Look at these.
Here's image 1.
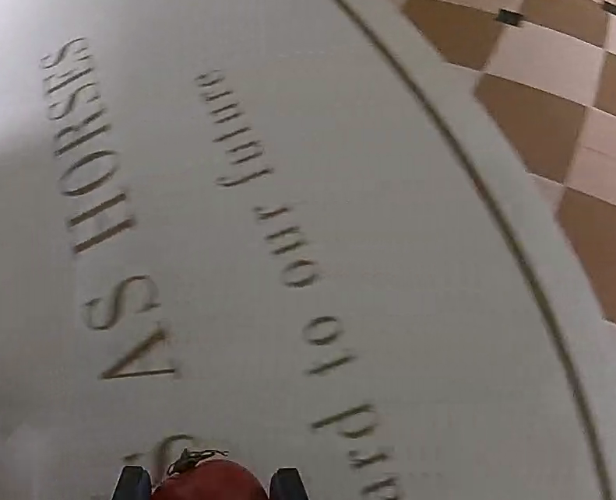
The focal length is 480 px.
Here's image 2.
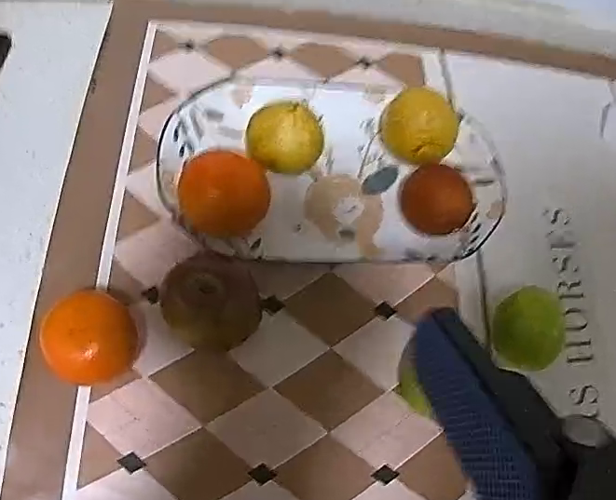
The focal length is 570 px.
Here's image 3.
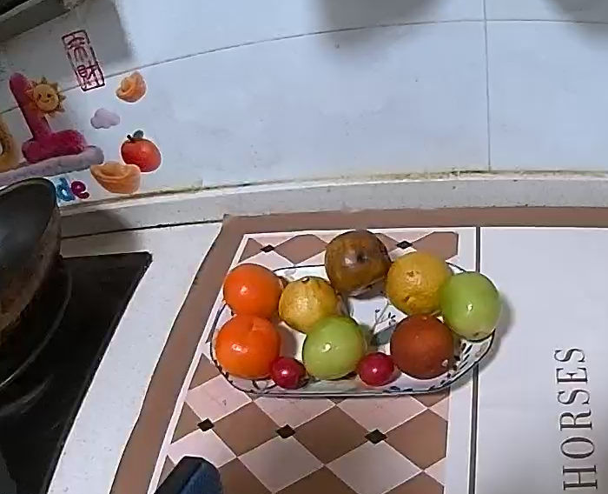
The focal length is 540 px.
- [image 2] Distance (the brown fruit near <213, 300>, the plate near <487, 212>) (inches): 9
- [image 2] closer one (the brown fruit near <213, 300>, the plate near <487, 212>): brown fruit
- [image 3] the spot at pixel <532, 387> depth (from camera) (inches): 16
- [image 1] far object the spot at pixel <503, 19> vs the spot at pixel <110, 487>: spot at pixel <503, 19>
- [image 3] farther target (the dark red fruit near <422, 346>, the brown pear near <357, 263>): brown pear
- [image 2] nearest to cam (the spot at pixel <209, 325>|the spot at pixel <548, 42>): spot at pixel <209, 325>
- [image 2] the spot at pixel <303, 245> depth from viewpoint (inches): 16
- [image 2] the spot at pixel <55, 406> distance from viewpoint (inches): 13
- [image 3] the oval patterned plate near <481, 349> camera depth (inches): 17
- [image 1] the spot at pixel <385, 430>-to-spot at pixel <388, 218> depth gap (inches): 1
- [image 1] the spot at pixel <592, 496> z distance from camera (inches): 5
